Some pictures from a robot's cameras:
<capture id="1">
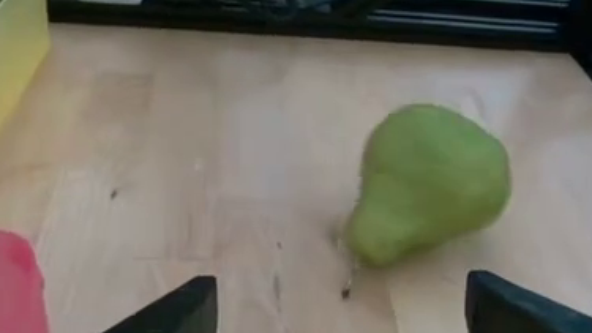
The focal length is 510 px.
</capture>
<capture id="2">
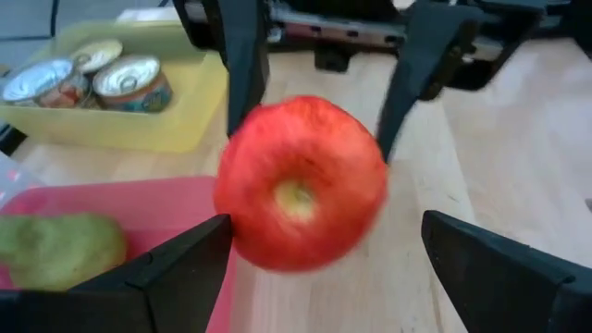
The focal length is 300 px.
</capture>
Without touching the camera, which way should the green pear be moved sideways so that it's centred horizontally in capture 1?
left
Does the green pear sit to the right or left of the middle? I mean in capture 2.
left
